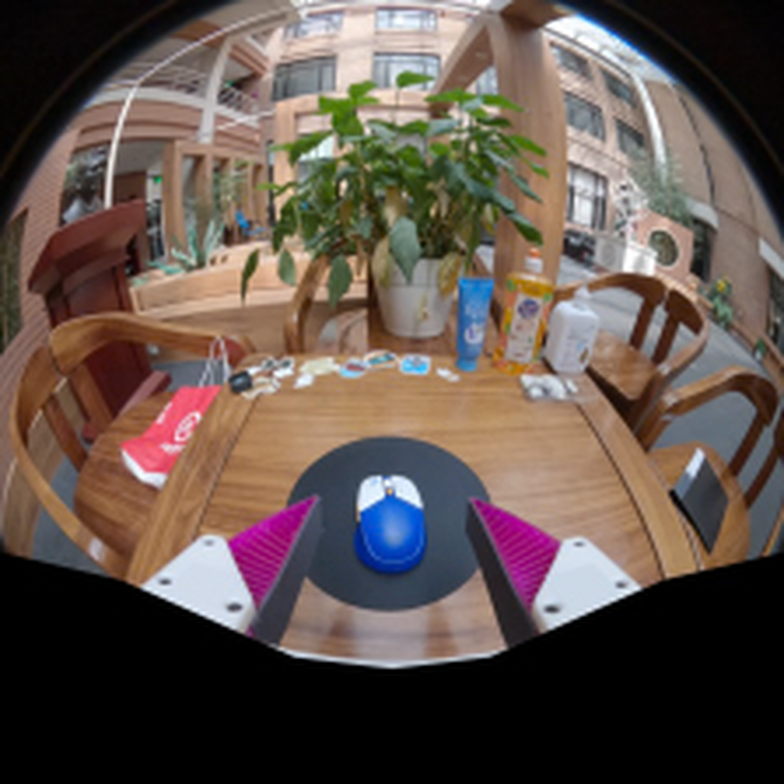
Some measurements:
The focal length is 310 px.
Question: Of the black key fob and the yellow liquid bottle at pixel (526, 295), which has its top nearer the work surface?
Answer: The black key fob is less tall.

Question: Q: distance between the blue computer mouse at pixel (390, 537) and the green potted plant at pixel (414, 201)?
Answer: Estimated: 0.902m.

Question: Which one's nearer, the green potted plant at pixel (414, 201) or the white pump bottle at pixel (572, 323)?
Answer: The white pump bottle is in front.

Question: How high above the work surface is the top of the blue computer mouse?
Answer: It reaches 0.040m.

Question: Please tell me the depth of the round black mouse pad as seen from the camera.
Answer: Close to 0.322m.

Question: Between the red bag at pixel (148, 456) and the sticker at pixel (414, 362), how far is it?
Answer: ~0.576m

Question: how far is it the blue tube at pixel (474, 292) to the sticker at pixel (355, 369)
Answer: Straight line: 0.235m.

